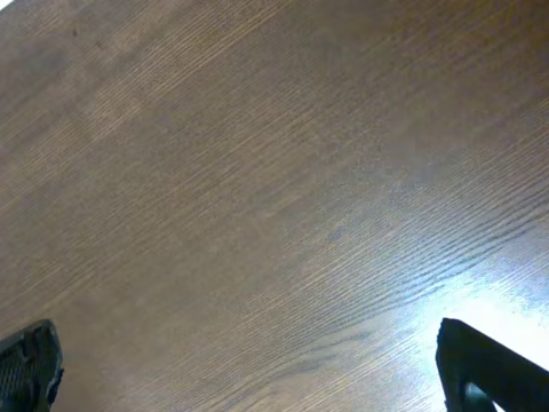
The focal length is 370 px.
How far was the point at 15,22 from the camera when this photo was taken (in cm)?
30.9

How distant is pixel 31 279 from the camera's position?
0.318 metres

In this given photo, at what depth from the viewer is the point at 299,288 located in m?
0.326

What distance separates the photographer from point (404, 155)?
32.5 cm

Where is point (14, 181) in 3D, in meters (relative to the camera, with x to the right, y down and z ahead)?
(-0.236, -0.022, 0.314)

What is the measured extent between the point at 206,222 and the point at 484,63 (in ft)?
0.882

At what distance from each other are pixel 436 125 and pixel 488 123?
4.3 centimetres

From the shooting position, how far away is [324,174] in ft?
1.060

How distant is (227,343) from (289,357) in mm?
57

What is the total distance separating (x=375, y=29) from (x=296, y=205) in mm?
163

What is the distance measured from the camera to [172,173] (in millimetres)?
319

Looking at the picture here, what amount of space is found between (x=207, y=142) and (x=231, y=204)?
0.058 metres

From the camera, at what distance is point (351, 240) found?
1.070 feet

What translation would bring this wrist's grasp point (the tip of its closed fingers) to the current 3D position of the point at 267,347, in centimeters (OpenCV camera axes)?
(0.2, 9.0, 23.3)

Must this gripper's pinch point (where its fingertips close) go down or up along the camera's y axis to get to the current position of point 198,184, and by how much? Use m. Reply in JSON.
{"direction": "up", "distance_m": 0.053}

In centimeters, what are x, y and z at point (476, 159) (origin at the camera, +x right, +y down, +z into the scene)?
(16.8, -3.9, 32.6)

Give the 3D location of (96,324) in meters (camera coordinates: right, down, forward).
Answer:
(-0.161, 0.107, 0.322)

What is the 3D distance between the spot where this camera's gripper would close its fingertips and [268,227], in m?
0.230

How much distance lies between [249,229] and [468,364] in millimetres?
252

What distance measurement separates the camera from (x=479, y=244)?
12.97 inches

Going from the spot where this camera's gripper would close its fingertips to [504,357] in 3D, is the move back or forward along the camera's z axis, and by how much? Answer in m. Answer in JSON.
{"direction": "back", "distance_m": 0.022}

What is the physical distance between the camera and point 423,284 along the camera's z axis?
32.9cm
